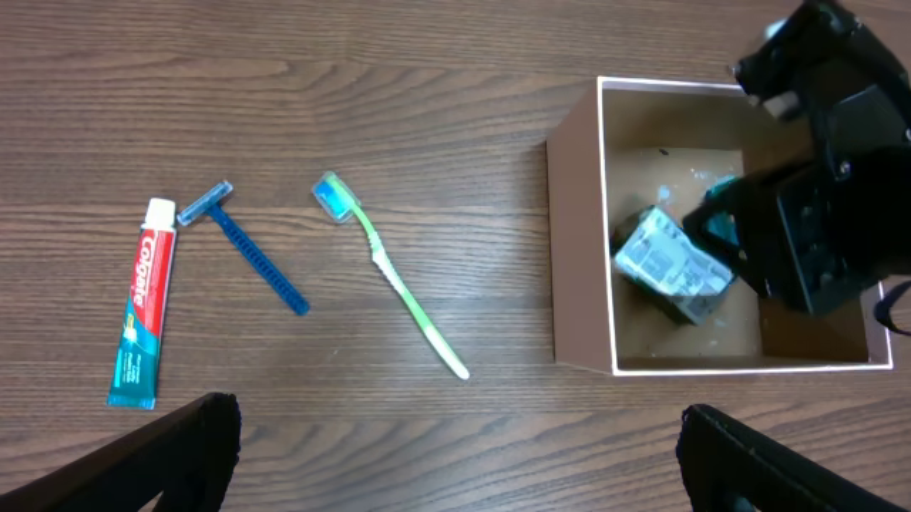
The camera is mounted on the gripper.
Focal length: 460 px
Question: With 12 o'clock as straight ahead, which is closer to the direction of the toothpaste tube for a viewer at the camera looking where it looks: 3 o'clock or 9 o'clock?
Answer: 9 o'clock

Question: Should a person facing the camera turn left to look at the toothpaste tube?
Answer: no

